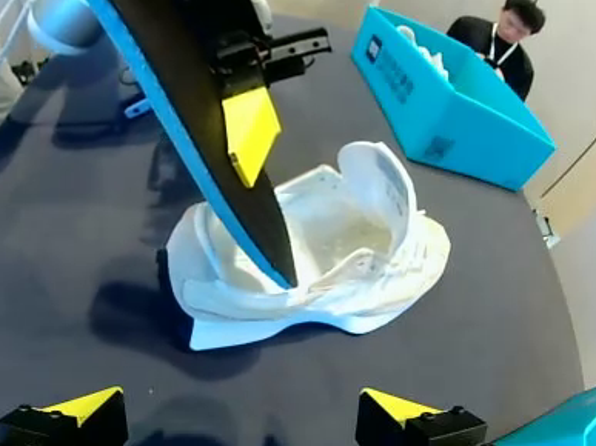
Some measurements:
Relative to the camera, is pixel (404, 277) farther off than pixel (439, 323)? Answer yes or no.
No.
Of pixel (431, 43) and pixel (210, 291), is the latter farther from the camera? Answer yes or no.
No.
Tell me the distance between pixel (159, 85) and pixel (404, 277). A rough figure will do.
26 centimeters.
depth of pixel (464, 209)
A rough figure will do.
46 centimeters.
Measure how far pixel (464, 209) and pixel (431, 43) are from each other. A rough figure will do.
46 centimeters.
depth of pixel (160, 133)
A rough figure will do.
38 centimeters.
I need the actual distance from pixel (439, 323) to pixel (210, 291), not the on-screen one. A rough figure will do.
27 centimeters.
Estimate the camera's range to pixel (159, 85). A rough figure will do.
7 centimeters.
